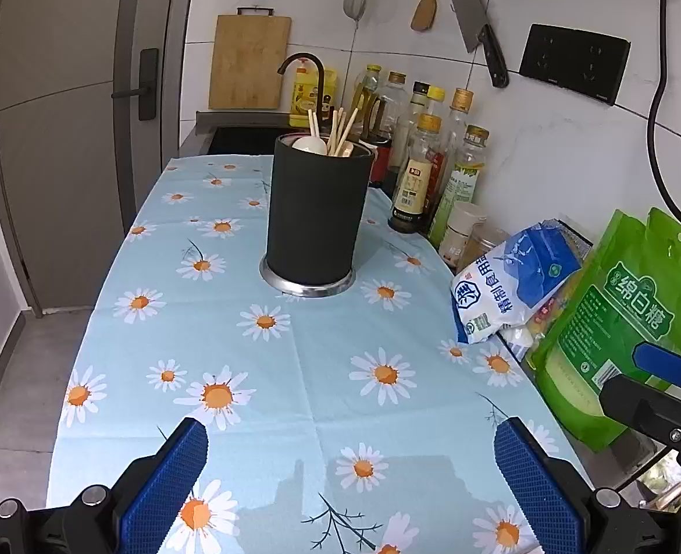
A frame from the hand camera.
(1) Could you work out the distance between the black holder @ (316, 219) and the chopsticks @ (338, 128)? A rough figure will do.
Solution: 12 cm
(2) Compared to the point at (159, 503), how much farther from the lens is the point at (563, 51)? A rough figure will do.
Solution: 26 cm
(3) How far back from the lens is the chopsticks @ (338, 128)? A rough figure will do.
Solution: 40 cm
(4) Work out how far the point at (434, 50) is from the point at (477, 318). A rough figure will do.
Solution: 59 cm
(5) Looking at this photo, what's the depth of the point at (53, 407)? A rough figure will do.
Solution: 104 cm
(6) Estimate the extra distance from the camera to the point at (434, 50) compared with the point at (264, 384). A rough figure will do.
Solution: 34 cm
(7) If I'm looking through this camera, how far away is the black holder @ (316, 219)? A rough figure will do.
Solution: 37 cm
